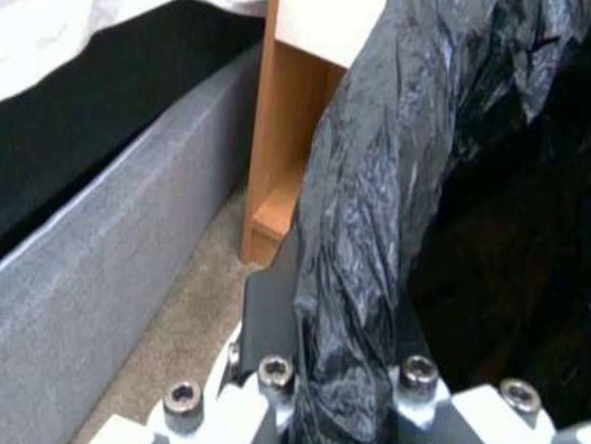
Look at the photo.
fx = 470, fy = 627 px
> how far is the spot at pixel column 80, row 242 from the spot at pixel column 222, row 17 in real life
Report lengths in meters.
~0.356m
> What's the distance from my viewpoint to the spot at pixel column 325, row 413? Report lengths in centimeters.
~8.9cm
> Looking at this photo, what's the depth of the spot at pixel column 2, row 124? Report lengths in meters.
~0.350m
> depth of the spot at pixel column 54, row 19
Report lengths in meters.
~0.306m
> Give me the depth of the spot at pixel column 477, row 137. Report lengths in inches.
~5.4in
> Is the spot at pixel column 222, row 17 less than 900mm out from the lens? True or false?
true
